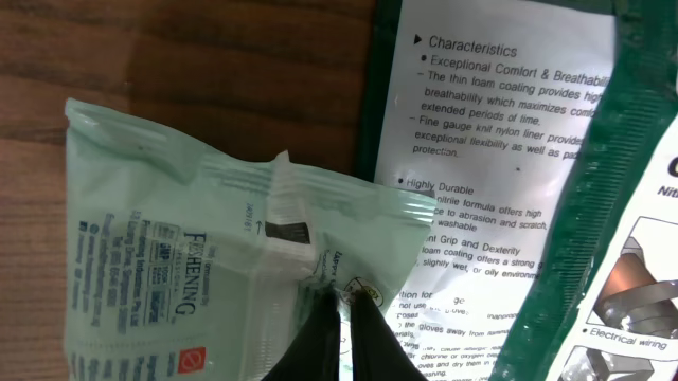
Let me know whether the spot at pixel 451,110 is farther from the camera than 2 inches. True or false? -> true
is the spot at pixel 446,324 behind the spot at pixel 171,352 depth-wise
True or false? -> true
is the spot at pixel 417,93 further away than 2 inches from cam
True or false? -> true
